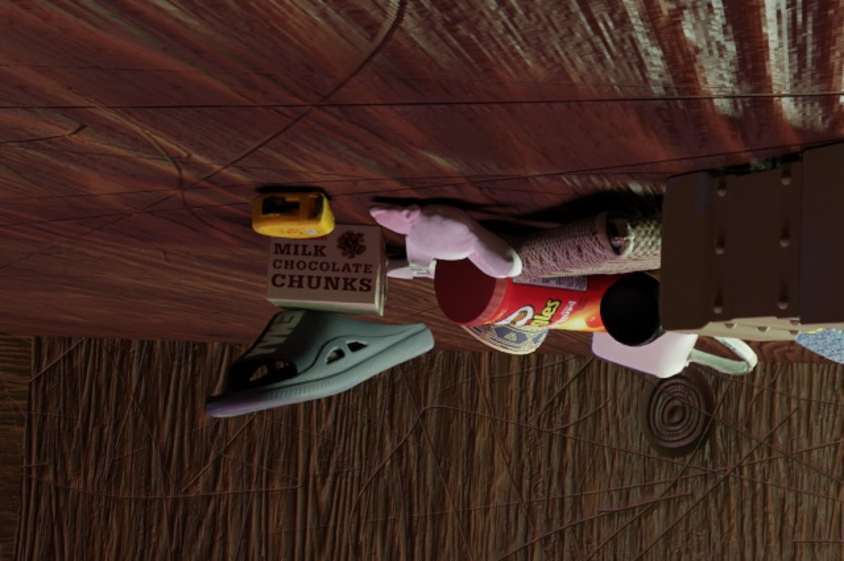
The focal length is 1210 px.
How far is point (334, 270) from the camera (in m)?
1.122
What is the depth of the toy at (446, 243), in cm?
93.9
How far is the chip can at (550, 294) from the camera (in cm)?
108.4
